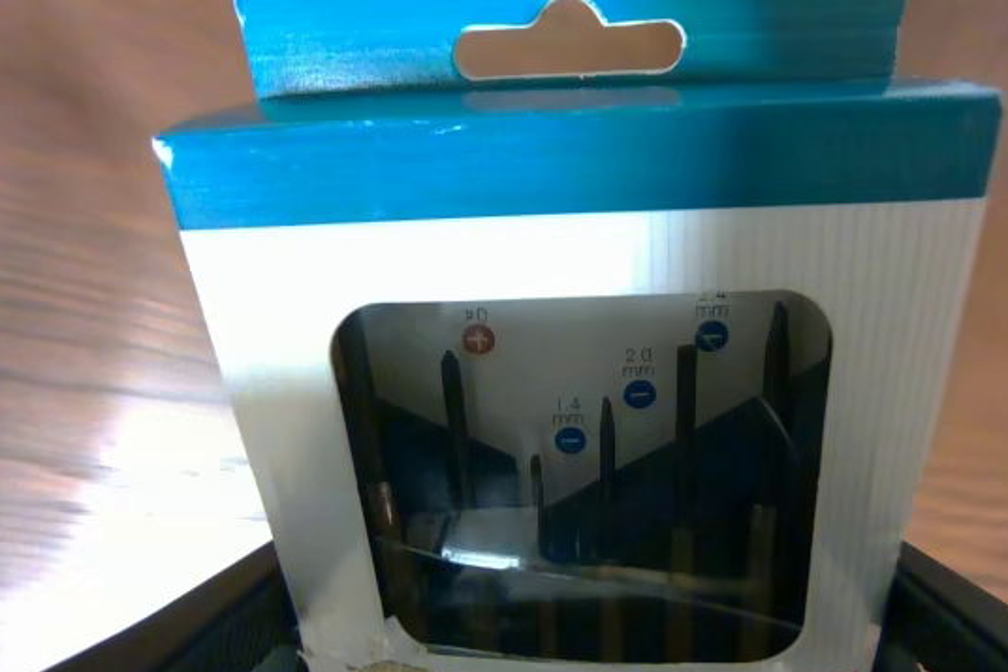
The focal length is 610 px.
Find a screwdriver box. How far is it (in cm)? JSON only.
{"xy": [687, 424], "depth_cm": 8.0}
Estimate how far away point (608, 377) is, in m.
0.079
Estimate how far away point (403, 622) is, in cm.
7.8
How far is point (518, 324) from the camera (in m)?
0.076
